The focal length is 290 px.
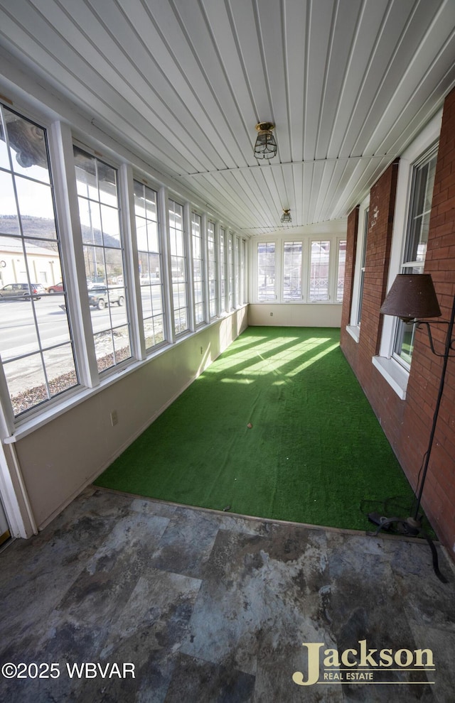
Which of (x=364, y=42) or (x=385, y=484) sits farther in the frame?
(x=385, y=484)

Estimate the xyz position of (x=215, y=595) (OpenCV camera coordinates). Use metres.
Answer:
(-0.07, 1.35, 1.62)

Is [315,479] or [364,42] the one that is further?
[315,479]

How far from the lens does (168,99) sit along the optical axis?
2.04 m

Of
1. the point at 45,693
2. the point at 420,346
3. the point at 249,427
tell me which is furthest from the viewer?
the point at 249,427

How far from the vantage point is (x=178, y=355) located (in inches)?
170

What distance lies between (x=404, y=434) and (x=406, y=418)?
0.15 meters

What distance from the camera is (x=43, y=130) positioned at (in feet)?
6.84

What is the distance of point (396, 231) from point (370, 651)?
11.6 feet

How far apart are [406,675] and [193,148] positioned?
3.86 m

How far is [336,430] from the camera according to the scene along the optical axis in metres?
3.33

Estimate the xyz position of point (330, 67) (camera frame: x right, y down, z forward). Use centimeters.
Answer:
(61, -169, 175)

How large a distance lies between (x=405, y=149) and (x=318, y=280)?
20.7ft

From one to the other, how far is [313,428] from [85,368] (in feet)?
8.14

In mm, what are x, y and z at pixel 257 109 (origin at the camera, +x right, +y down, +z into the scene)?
(222, -1783, 2164)

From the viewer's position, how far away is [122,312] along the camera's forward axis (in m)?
3.09

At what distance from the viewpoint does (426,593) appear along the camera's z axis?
1603 mm

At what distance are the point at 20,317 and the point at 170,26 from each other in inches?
71.6

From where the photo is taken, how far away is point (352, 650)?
138 centimetres

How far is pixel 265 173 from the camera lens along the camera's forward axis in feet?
11.5

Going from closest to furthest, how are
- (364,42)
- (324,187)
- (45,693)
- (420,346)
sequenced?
1. (45,693)
2. (364,42)
3. (420,346)
4. (324,187)

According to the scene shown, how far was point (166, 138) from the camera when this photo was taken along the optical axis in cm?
260

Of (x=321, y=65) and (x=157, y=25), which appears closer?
(x=157, y=25)
